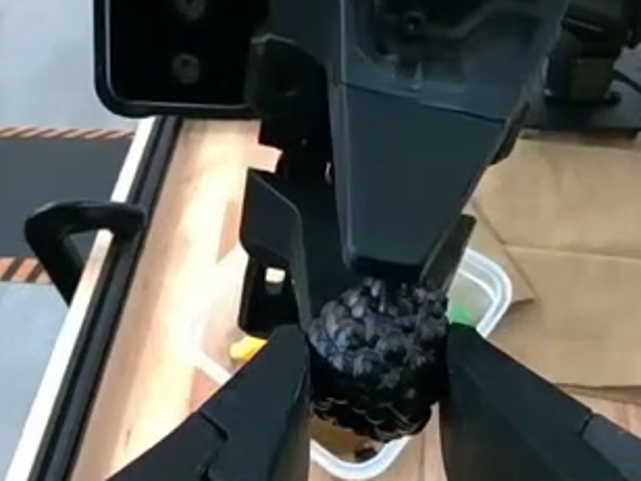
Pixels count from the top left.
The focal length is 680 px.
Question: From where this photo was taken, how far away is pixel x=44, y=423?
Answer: 45.6 cm

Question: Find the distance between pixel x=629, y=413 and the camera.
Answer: 43.9 cm

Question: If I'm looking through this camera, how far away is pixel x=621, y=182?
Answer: 55.3 cm

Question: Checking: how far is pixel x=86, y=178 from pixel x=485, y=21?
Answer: 179.6 cm

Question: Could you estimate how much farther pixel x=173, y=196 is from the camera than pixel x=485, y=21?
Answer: 44.6 cm

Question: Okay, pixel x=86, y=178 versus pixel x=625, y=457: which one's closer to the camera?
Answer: Pixel x=625, y=457

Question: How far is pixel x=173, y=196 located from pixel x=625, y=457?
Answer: 54.9 cm

